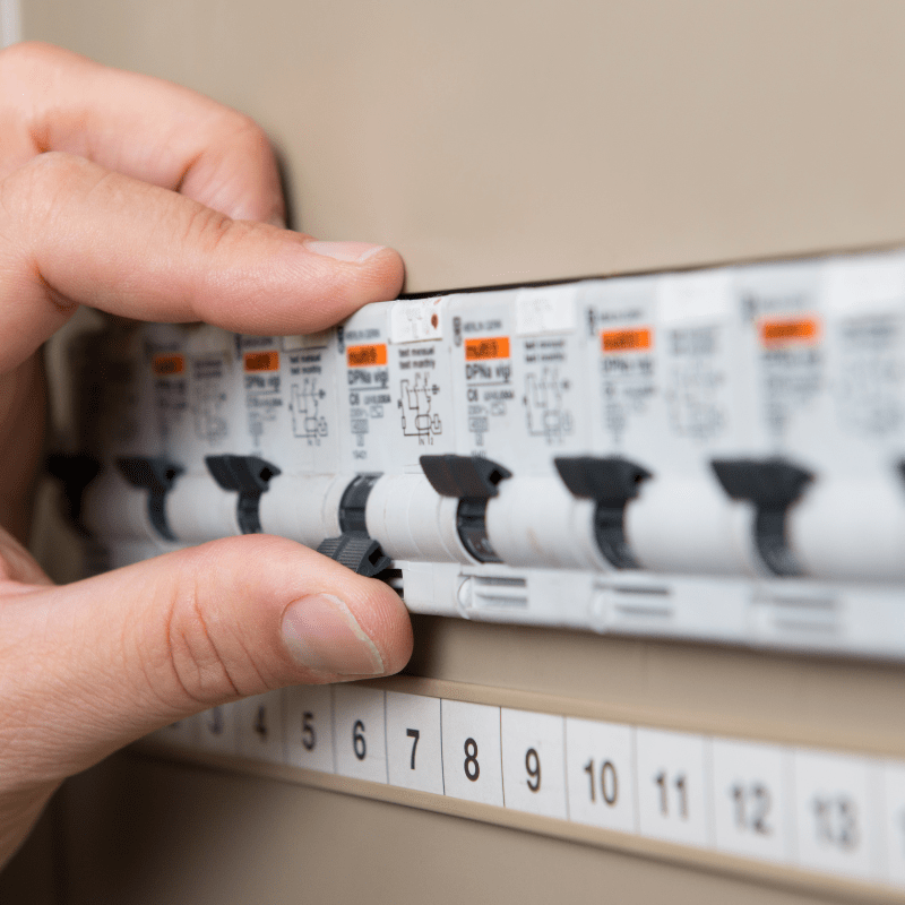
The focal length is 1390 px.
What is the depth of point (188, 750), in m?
0.236
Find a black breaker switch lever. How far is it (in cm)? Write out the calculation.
Pixel: (767, 503)
Edges: (751, 459), (792, 576)
Size in pixels = √((792 - 751)² + (576 - 459)²) = 124 px
Real size ≈ 1.4 cm
Depth = focal length × real size / size in pixels = 1390 × 1.4 / 124 = 15.7 cm
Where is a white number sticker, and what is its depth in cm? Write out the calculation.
Pixel: (752, 799)
Edges: (743, 742), (761, 858)
Size in pixels = √((761 - 743)² + (858 - 742)²) = 117 px
Real size ≈ 1.4 cm
Depth = focal length × real size / size in pixels = 1390 × 1.4 / 117 = 16.6 cm
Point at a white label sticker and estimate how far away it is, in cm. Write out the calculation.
Pixel: (835, 813)
Edges: (824, 752), (845, 873)
Size in pixels = √((845 - 824)² + (873 - 752)²) = 123 px
Real size ≈ 1.4 cm
Depth = focal length × real size / size in pixels = 1390 × 1.4 / 123 = 15.8 cm
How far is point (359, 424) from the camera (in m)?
0.199
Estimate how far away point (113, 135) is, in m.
0.231
